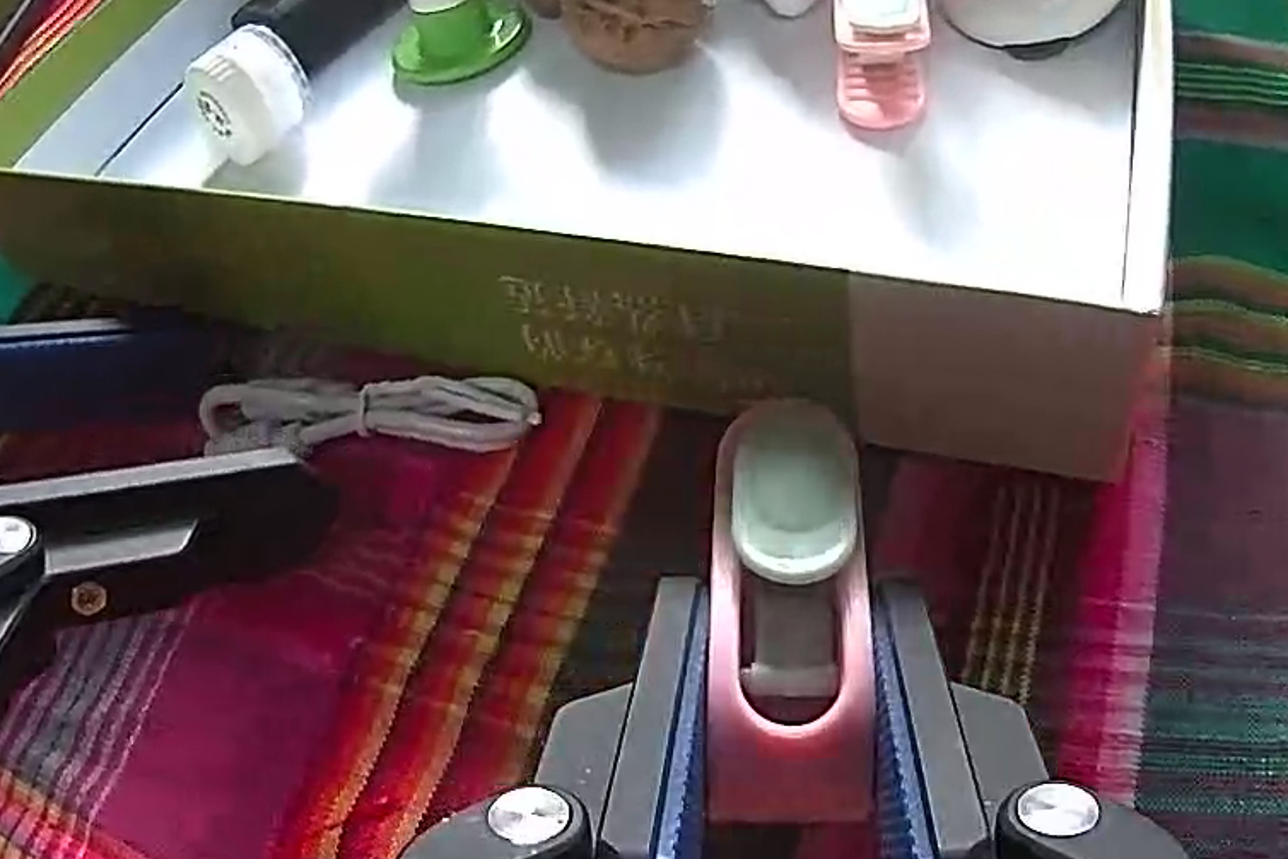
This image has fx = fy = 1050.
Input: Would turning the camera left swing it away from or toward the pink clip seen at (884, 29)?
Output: away from
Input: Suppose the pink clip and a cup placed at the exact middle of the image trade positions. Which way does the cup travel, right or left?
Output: right
